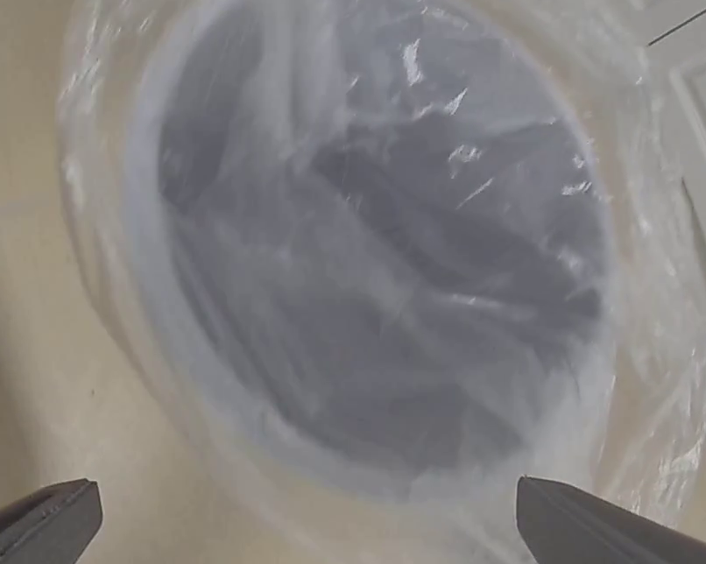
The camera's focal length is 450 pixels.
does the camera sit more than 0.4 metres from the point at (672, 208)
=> Yep
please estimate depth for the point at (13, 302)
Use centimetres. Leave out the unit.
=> 28.5
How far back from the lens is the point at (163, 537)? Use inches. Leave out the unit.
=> 12.1
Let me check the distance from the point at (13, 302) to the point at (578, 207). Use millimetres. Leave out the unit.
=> 383
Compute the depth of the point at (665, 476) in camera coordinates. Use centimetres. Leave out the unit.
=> 60.8
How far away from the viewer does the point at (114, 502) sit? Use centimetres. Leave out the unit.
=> 29.6
